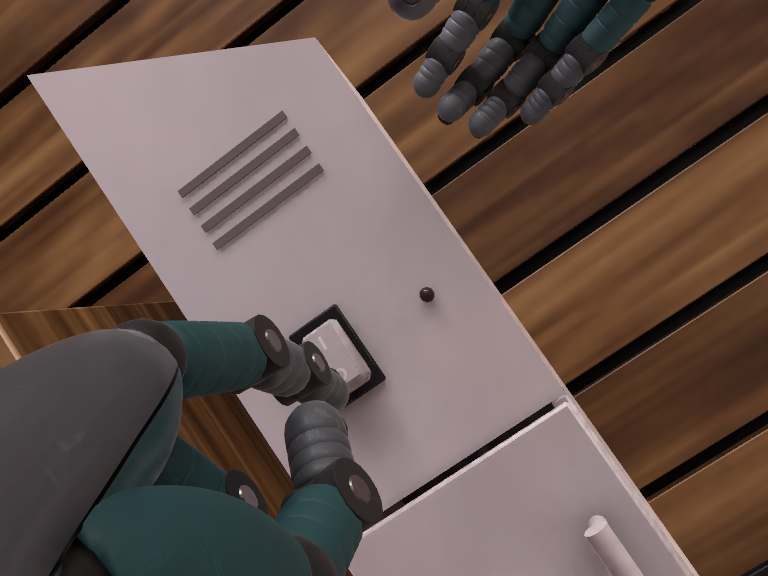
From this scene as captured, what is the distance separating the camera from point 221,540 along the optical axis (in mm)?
99

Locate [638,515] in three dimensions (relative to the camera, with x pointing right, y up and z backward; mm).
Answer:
(85, -76, -235)

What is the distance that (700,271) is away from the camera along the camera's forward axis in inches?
22.72

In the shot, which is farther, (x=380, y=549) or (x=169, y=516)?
(x=380, y=549)

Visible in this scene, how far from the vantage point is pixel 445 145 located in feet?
2.003

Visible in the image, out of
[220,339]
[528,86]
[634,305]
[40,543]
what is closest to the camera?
[40,543]

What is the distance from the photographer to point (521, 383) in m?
0.246

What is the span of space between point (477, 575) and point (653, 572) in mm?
58

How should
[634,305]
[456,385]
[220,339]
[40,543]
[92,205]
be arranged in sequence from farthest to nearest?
[92,205], [634,305], [456,385], [220,339], [40,543]

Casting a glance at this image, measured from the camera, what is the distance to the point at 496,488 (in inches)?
9.56

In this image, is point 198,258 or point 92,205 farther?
point 92,205

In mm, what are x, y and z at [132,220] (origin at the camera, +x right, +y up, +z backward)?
(-96, 26, -269)

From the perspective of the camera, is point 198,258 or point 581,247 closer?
point 198,258

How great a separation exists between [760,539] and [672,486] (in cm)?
7.8

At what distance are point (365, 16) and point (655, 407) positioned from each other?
1.366ft

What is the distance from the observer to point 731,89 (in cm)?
57.1

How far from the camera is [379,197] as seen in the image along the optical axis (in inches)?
9.97

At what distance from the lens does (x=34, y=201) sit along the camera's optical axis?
26.80 inches

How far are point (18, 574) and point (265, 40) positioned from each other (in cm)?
61.7

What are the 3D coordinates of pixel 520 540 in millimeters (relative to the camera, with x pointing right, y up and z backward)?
(47, -86, -242)

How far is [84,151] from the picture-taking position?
0.272 m

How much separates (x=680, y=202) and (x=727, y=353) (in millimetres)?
129

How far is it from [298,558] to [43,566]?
0.148 ft
